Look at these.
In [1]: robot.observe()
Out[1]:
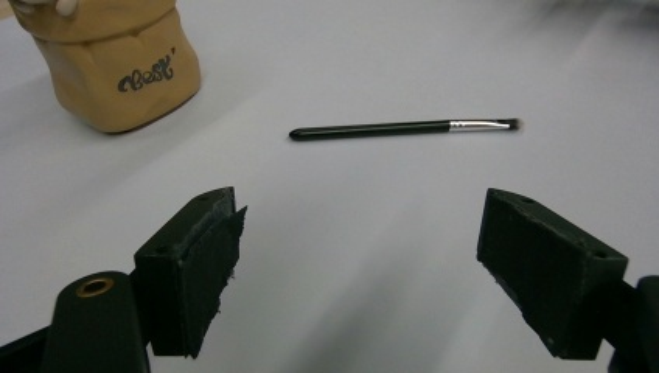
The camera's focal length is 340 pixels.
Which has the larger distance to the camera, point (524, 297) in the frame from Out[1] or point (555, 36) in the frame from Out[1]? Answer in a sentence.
When point (524, 297) in the frame from Out[1] and point (555, 36) in the frame from Out[1] are compared by camera distance, the farther is point (555, 36) in the frame from Out[1].
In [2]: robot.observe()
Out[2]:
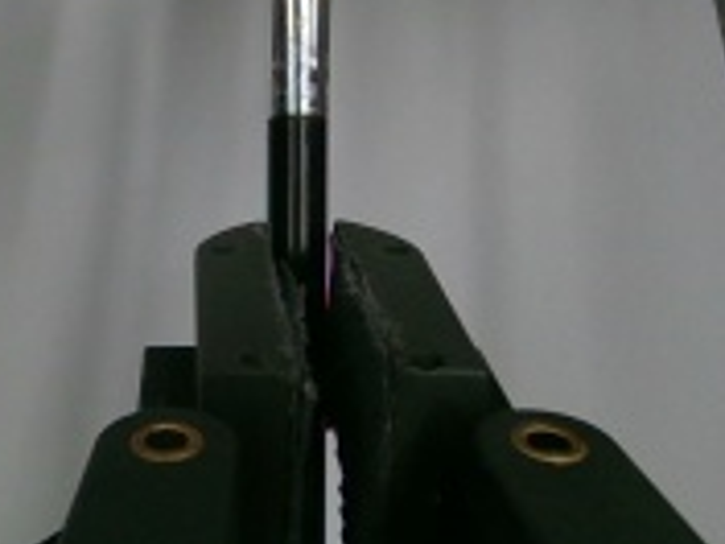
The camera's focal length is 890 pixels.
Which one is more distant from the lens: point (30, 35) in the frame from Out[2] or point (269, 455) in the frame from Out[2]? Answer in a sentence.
Given point (30, 35) in the frame from Out[2] and point (269, 455) in the frame from Out[2], the farther one from the lens is point (30, 35) in the frame from Out[2].
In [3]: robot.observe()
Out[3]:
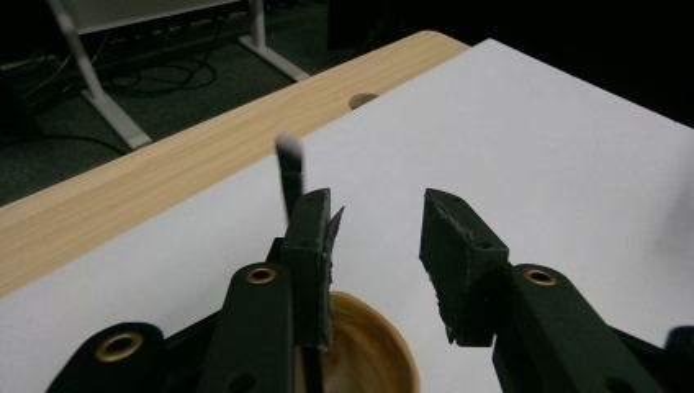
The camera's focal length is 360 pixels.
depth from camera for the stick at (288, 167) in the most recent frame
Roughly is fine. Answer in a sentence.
The depth of the stick at (288, 167) in the most recent frame is 0.10 meters.
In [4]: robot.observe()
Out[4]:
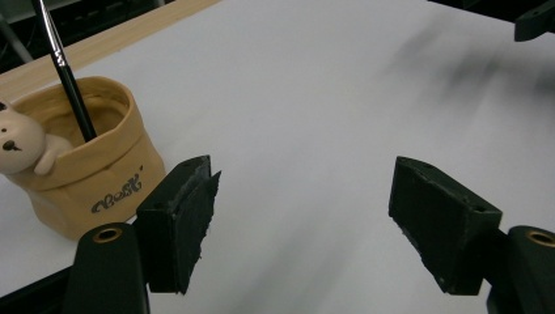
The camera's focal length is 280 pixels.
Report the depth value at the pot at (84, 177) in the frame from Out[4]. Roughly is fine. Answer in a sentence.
The image puts the pot at (84, 177) in the frame from Out[4] at a depth of 0.16 meters.
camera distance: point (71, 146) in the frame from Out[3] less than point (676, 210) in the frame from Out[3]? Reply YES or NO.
NO
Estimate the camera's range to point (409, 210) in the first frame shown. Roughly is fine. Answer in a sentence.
From where the picture was taken, point (409, 210) in the first frame shown is about 0.18 meters away.
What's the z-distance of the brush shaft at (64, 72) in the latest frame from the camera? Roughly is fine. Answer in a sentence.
Relative to the camera, the brush shaft at (64, 72) in the latest frame sits at a depth of 0.17 meters.
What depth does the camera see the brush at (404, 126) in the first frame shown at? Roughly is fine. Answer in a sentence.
Seen from the camera, the brush at (404, 126) in the first frame shown lies at a depth of 0.22 meters.
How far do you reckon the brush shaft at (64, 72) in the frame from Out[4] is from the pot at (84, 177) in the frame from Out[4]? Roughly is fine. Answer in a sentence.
The Euclidean distance from the brush shaft at (64, 72) in the frame from Out[4] to the pot at (84, 177) in the frame from Out[4] measures 0.07 meters.
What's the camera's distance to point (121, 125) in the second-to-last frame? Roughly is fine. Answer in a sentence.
The distance from the camera to point (121, 125) in the second-to-last frame is 1.29 meters.
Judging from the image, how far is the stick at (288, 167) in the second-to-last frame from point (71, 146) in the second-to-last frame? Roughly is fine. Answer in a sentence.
Measured point to point, the stick at (288, 167) in the second-to-last frame and point (71, 146) in the second-to-last frame are 1.51 meters apart.
